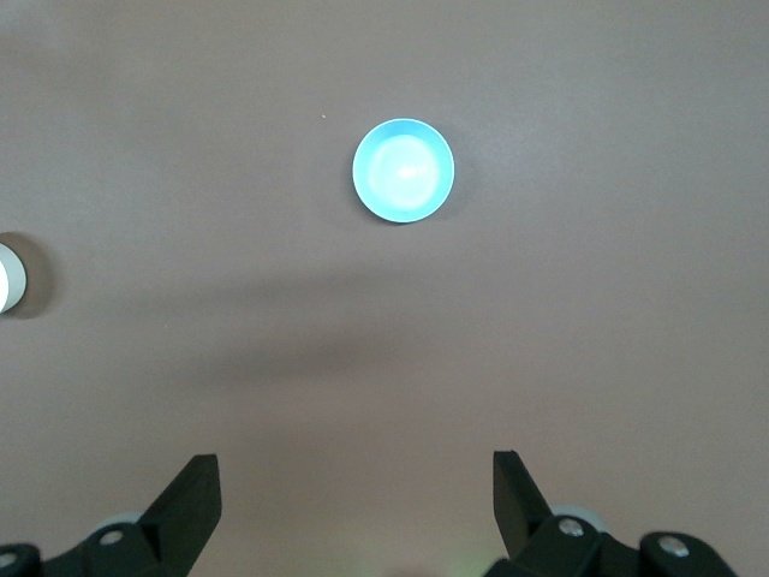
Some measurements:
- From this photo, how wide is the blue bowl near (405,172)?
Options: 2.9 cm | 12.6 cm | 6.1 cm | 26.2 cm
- 12.6 cm
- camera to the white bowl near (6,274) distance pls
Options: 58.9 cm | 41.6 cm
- 58.9 cm
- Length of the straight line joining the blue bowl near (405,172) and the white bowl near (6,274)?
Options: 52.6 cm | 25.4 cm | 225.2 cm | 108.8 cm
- 52.6 cm
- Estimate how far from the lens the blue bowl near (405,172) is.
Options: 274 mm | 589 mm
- 589 mm
